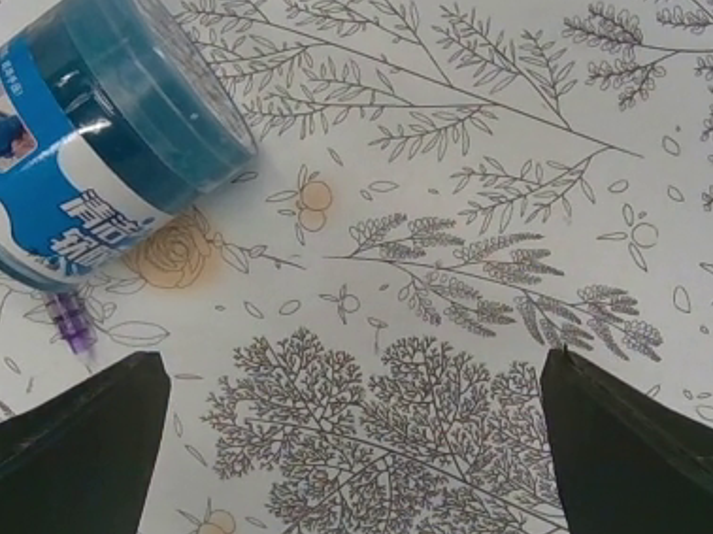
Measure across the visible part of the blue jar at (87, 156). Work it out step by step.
Physical size ≈ 6.0 cm
Edge pixels: (5, 44), (146, 236)
Size in pixels = √((146 - 5)² + (236 - 44)²) = 238 px
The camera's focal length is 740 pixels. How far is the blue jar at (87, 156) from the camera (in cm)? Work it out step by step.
Distance from the camera = focal length × physical size / size in pixels = 740 × 6.0 / 238 = 18.7 cm
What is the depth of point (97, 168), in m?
0.184
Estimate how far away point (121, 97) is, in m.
0.180
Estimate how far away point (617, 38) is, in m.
0.233
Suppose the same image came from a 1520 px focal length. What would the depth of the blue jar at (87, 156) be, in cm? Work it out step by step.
Distance from the camera = focal length × physical size / size in pixels = 1520 × 6.0 / 238 = 38.3 cm
